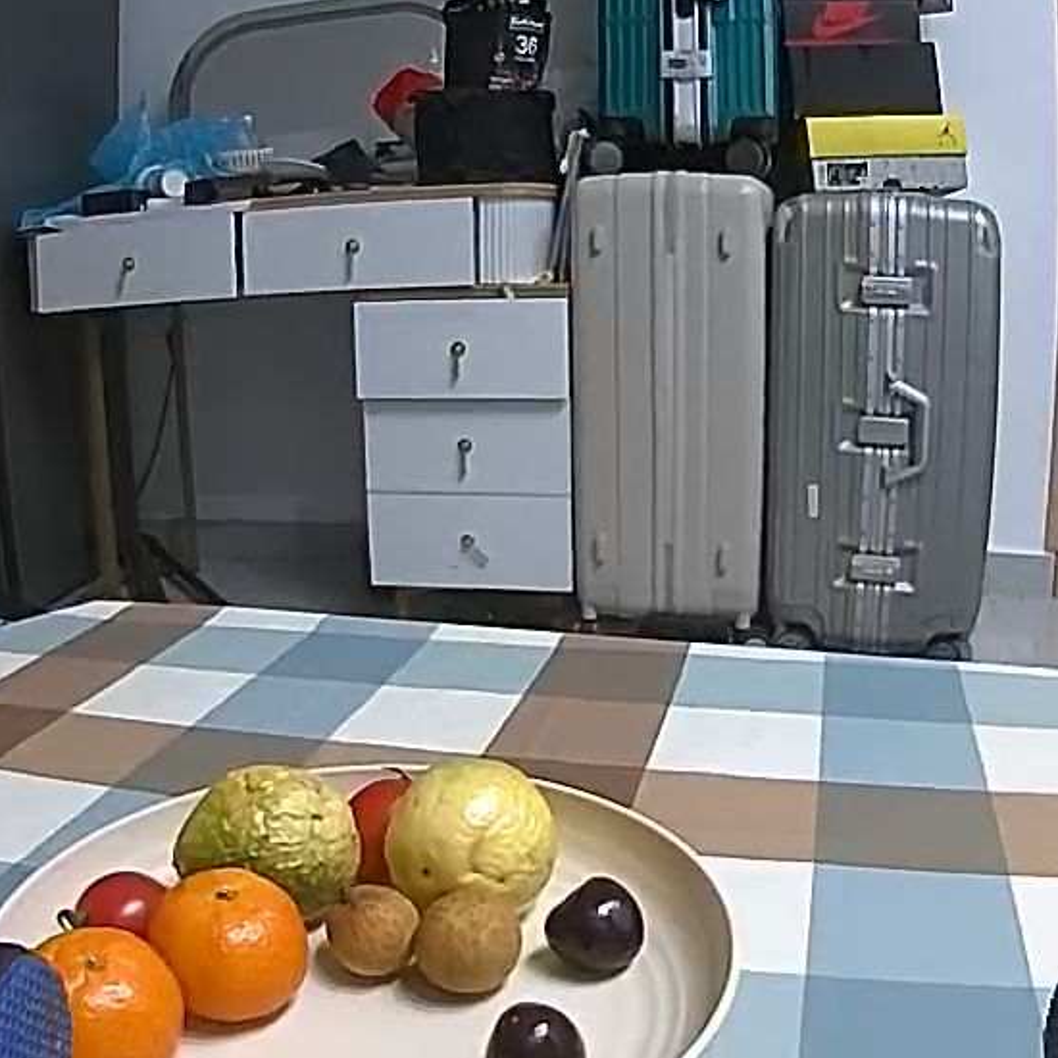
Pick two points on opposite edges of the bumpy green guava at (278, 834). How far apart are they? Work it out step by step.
True size ≈ 5.1 cm
Endpoints: (193, 808), (361, 859)
Apparent size = √((361 − 193)² + (859 − 808)²) = 176 px
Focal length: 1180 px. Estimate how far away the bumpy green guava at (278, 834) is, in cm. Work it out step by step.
Depth = focal length × true size ÷ apparent size = 1180 × 5.1 ÷ 176 = 34.2 cm
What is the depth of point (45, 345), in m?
2.272
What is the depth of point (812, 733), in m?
0.488
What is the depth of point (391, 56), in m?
2.288
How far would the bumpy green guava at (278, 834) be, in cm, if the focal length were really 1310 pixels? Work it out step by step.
Depth = focal length × true size ÷ apparent size = 1310 × 5.1 ÷ 176 = 38.0 cm
